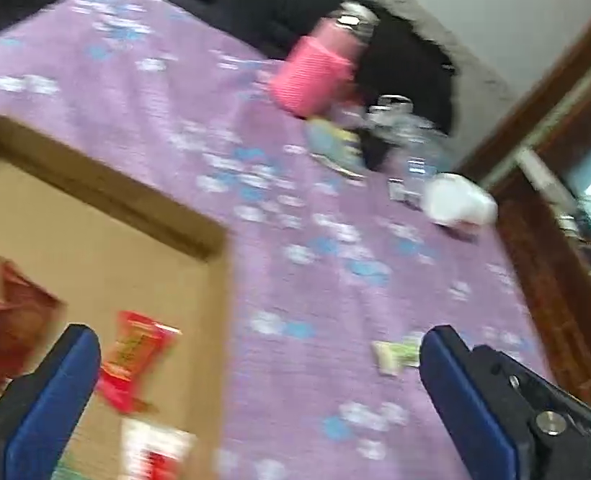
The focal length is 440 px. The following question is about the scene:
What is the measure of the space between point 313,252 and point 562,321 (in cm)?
107.0

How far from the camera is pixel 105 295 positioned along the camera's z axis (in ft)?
0.901

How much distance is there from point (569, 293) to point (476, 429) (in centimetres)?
134.0

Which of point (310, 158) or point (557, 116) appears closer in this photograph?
point (310, 158)

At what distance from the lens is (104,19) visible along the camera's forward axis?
0.479 meters

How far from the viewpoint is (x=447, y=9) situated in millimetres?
1640

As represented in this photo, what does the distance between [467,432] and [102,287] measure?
0.255 meters

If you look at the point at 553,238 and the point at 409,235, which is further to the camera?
the point at 553,238

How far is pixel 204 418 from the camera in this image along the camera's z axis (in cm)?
24.9

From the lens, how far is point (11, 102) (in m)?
0.304

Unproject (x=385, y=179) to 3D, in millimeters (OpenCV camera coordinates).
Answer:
(150, -98, 719)

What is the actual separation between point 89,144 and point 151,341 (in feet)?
0.594

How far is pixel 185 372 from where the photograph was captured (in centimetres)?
28.0

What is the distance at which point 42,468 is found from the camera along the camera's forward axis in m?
0.071

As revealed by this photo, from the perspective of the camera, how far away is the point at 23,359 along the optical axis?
0.641 ft

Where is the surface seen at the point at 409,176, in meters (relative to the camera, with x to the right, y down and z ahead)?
(0.203, -0.111, 0.764)

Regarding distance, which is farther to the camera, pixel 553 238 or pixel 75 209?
pixel 553 238

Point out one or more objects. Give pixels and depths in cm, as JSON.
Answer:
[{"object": "purple flowered tablecloth", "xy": [309, 443], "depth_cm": 30.8}, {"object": "pink-sleeved bottle", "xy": [316, 68], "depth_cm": 60.9}, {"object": "shallow cardboard tray", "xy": [219, 292], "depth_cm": 31.9}, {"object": "green packet", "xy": [399, 357], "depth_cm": 42.9}, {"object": "red candy packet", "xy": [132, 357], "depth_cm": 25.7}, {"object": "dark red foil packet", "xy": [6, 321], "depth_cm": 18.6}]
